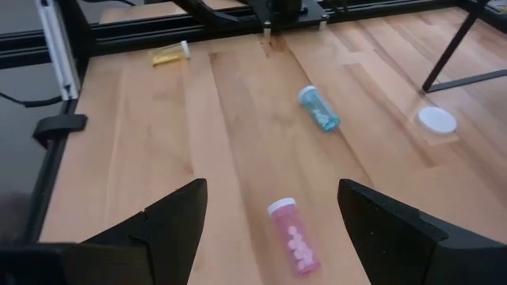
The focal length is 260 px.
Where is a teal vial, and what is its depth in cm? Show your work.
Location: (318, 108)
Endpoints: (302, 89), (335, 129)
Size in pixels = √((335 - 302)² + (129 - 89)²) = 52 px
Actual size ≈ 6.8 cm
Depth = focal length · actual size / size in pixels = 260 · 6.8 / 52 = 34.0 cm
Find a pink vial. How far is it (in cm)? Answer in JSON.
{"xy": [293, 237], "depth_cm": 23.2}
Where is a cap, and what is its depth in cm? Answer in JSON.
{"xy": [436, 119], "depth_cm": 32.4}
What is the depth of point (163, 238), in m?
0.07
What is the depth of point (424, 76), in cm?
38.6
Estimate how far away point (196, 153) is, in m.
0.30
